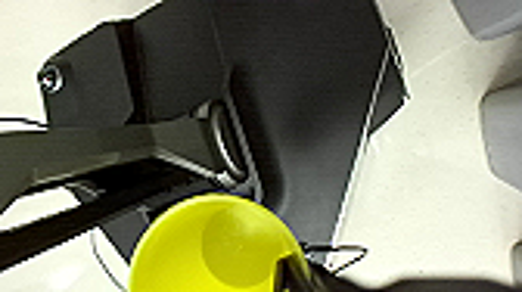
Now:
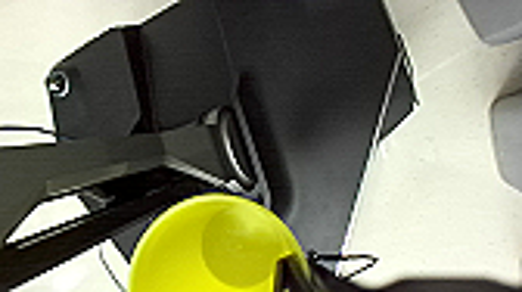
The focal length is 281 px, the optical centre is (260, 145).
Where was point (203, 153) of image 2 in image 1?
[193, 145]
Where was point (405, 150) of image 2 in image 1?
[397, 144]
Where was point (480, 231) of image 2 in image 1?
[469, 224]
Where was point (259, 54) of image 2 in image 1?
[250, 48]
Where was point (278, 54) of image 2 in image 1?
[269, 48]
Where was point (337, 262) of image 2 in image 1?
[327, 253]
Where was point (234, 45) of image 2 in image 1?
[226, 39]
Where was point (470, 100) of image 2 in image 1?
[461, 95]
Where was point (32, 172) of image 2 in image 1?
[19, 162]
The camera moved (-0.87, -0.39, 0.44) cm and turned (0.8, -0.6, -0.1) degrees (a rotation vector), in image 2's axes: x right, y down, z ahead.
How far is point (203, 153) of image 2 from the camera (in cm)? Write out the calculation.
Match in image 1: (193, 145)
Lens distortion: small
Without the rotation = (193, 145) rotated by (-0.8, 0.6, 0.1) degrees = (196, 149)
Shift in x = 196 - 203 = -7 px, too small to triangulate
Estimated depth ~ 32.3 cm
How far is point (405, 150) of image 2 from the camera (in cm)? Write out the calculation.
Match in image 1: (397, 144)
Lens distortion: small
Without the rotation = (397, 144) rotated by (-0.8, 0.6, 0.1) degrees = (401, 148)
Shift in x = 401 - 405 = -4 px, too small to triangulate
Estimated depth ~ 66.0 cm
